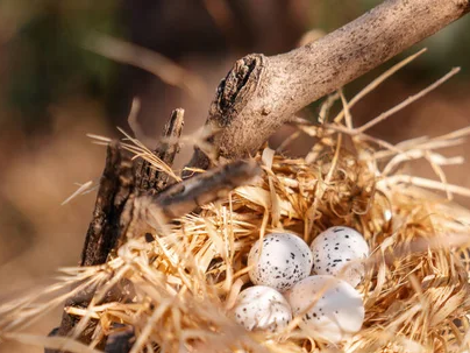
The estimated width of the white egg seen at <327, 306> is 18 millimetres.
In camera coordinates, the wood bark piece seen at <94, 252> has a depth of 221 millimetres.
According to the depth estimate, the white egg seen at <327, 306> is 245 millimetres from the camera.
